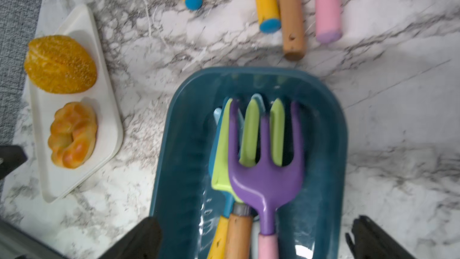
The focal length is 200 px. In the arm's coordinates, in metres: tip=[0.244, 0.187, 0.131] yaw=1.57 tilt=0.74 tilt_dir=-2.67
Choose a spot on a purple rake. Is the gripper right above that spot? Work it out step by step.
Purple rake: at (266, 178)
Going straight down, the gripper lands at: (298, 194)
Gap right in the image ≈ -0.025 m
Gap up in the image ≈ 0.014 m
Image right, in the arm's axes = (cos(yaw), sin(yaw)) = (cos(1.57), sin(1.57)) = (0.001, 1.000)
Image up, in the arm's axes = (-sin(yaw), cos(yaw)) = (-1.000, 0.001)
Move = gap right × image right + gap up × image up = -0.025 × (0.001, 1.000) + 0.014 × (-1.000, 0.001) = (-0.014, -0.025) m
Goal = tip + move = (0.244, 0.187) + (-0.014, -0.025) = (0.230, 0.162) m
Length of the move = √((-0.014)² + (-0.025)²) = 0.029 m
Lined up (within 0.02 m)? 0.029 ≥ 0.02, so no
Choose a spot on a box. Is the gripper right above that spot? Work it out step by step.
Box: at (177, 159)
Going straight down, the gripper lands at: (298, 194)
Gap right in the image ≈ -0.121 m
Gap up in the image ≈ 0.028 m
Image right, in the arm's axes = (cos(yaw), sin(yaw)) = (cos(1.57), sin(1.57)) = (0.001, 1.000)
Image up, in the arm's axes = (-sin(yaw), cos(yaw)) = (-1.000, 0.001)
Move = gap right × image right + gap up × image up = -0.121 × (0.001, 1.000) + 0.028 × (-1.000, 0.001) = (-0.028, -0.121) m
Goal = tip + move = (0.244, 0.187) + (-0.028, -0.121) = (0.216, 0.066) m
Length of the move = √((-0.028)² + (-0.121)²) = 0.124 m
Lined up (within 0.02 m)? 0.124 ≥ 0.02, so no
